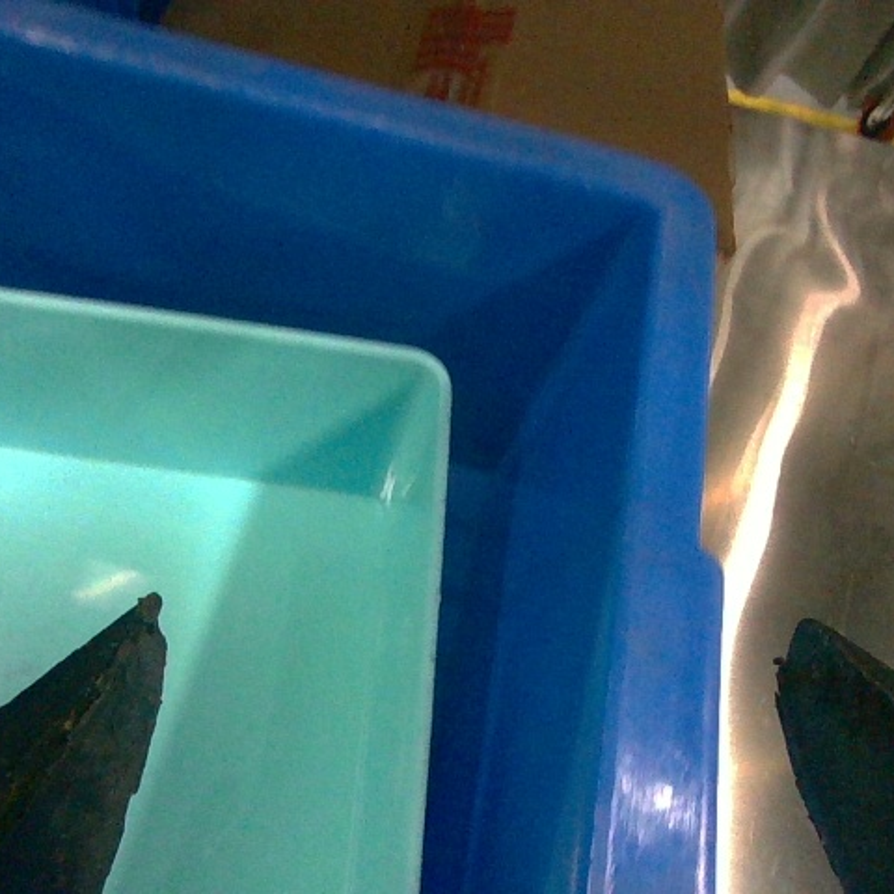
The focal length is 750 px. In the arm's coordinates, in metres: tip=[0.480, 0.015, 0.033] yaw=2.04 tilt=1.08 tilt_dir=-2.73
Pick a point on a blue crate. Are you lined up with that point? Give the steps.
Blue crate: at (589, 632)
Where the gripper would land if lowered vertically: (395, 759)
Offset right in the image ≈ 0.037 m
Offset up in the image ≈ 0.019 m
Image right, in the arm's axes = (cos(yaw), sin(yaw)) = (cos(2.04), sin(2.04)) = (-0.452, 0.892)
Image up, in the arm's axes = (-sin(yaw), cos(yaw)) = (-0.892, -0.452)
Move = offset right · image right + offset up · image up = 0.037 · (-0.452, 0.892) + 0.019 · (-0.892, -0.452) = (-0.034, 0.024) m
Target = tip + move = (0.480, 0.015) + (-0.034, 0.024) = (0.446, 0.039) m
Length of the move = √((-0.034)² + 0.024²) = 0.042 m
Lined up (within 0.02 m)? 0.042 ≥ 0.02, so no
